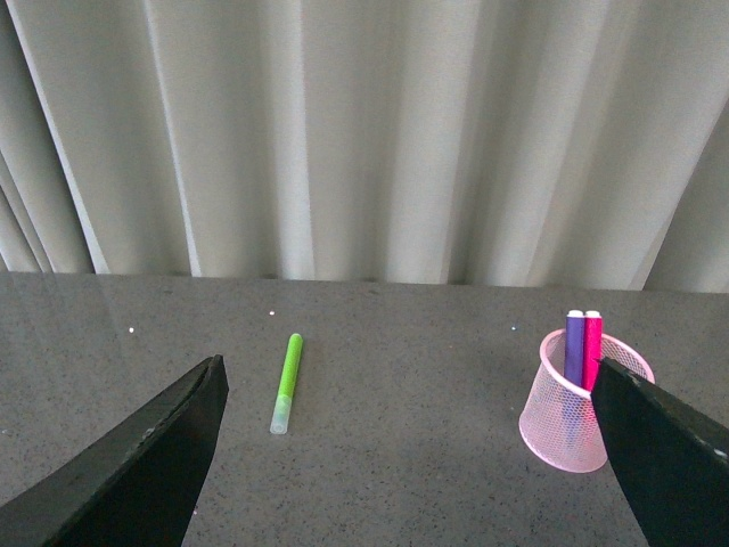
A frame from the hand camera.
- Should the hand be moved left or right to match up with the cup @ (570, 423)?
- right
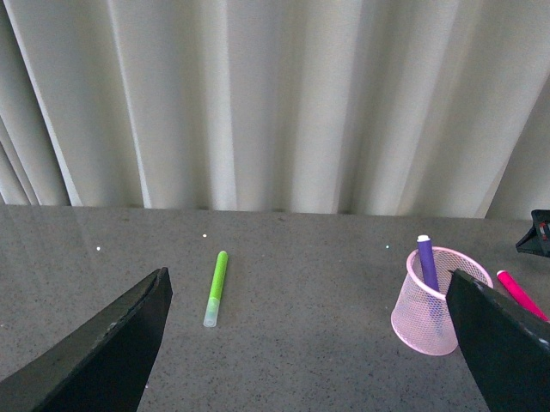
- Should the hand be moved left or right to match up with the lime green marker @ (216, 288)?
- left
